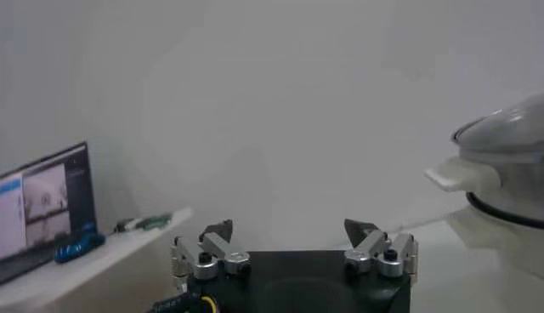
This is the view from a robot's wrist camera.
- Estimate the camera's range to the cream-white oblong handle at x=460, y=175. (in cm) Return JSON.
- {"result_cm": 27.1}
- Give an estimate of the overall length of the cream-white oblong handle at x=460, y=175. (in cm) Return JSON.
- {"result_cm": 7.6}
